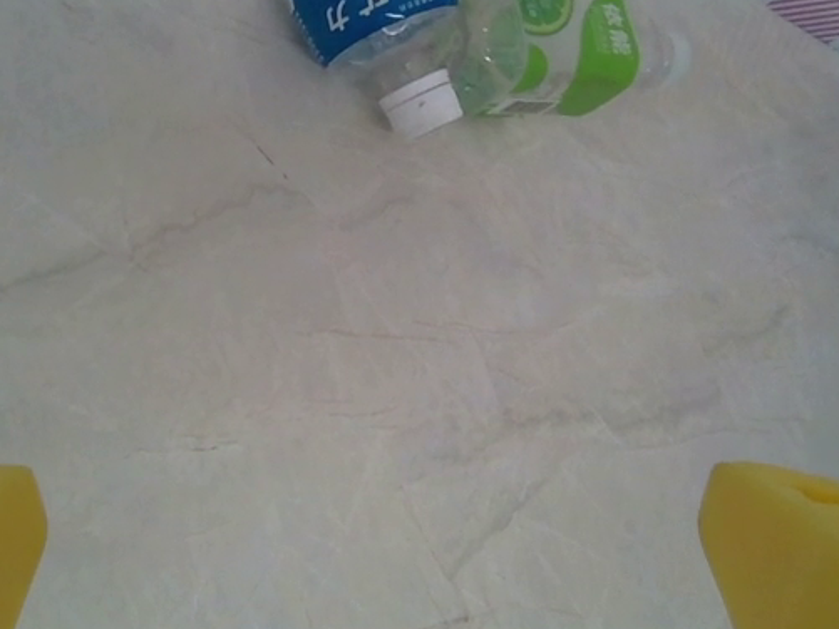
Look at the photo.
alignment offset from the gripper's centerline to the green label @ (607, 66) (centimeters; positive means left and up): -11.0, +1.7
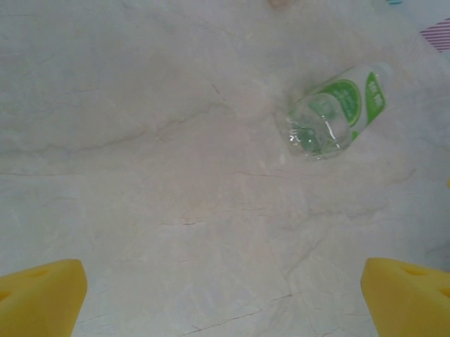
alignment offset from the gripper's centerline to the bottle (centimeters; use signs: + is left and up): -9.0, +0.6
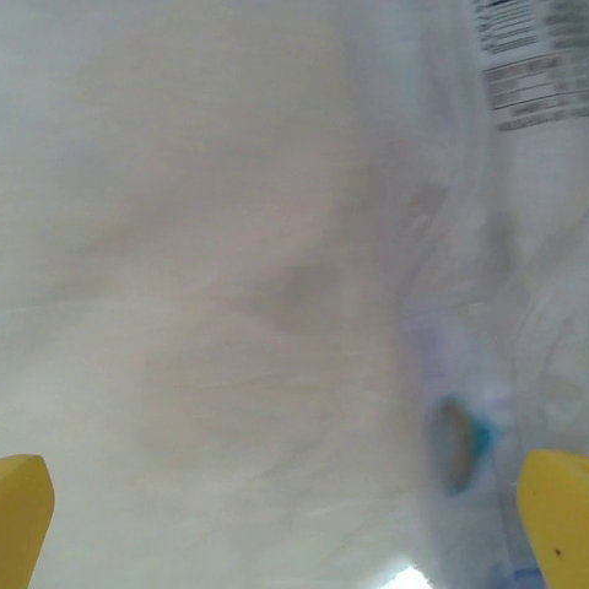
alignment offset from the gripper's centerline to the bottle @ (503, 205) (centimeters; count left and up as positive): -6.7, +3.3
